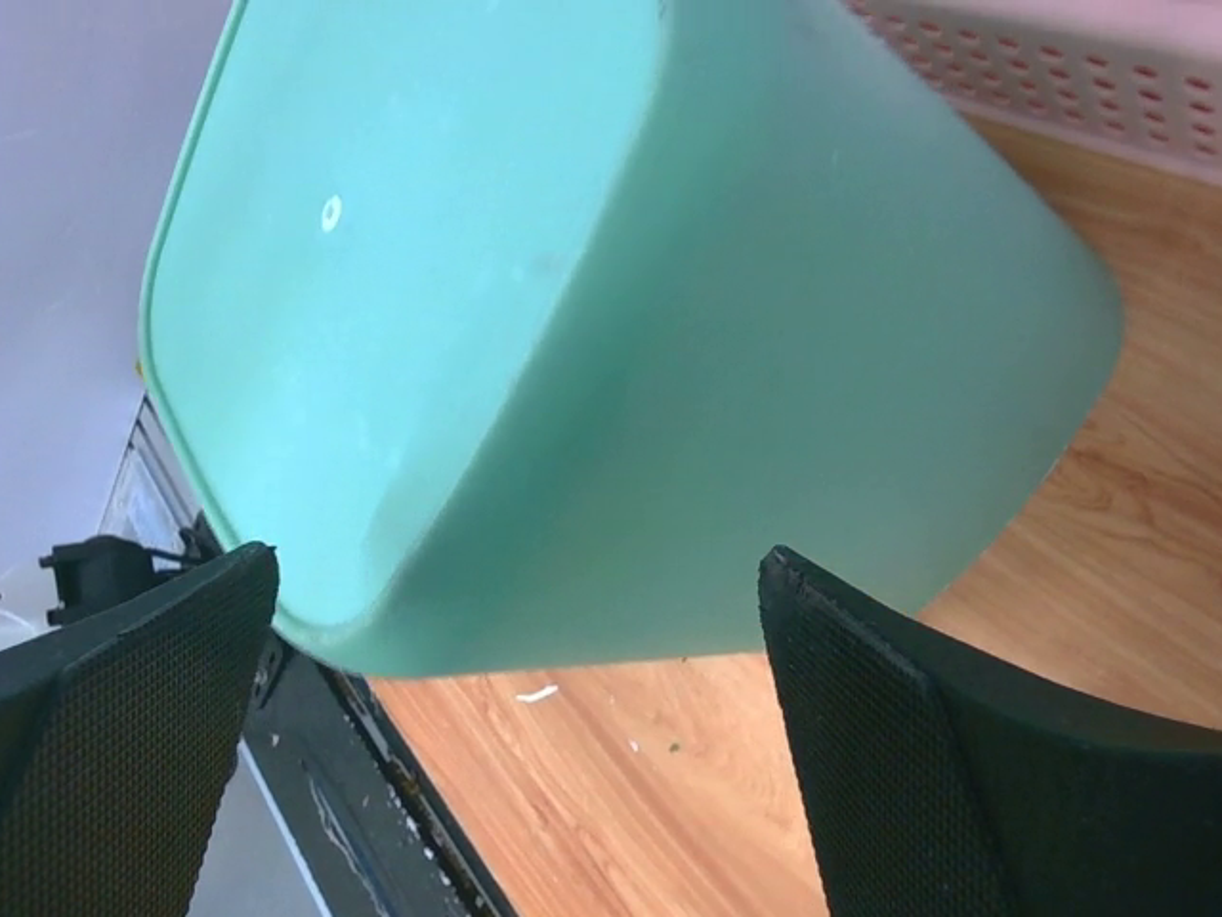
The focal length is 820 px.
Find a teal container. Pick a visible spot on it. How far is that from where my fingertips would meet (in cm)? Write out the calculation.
Where the fingertips would meet: pixel (515, 561), depth ~ 14.9 cm
Teal container: pixel (625, 306), depth ~ 13.8 cm
Ahead = object depth - fingertip depth = 13.8 - 14.9 = -1.1 cm
Right of the fingertips ~ 1.9 cm
Down from the fingertips ~ -4.4 cm
Distance = sqrt(ahead**2 + right**2 + down**2) = sqrt((-1.1)**2 + 1.9**2 + (-4.4)**2) = 4.9 cm
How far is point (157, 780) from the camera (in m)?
0.104
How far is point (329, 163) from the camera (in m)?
0.193
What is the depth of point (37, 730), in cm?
8.0
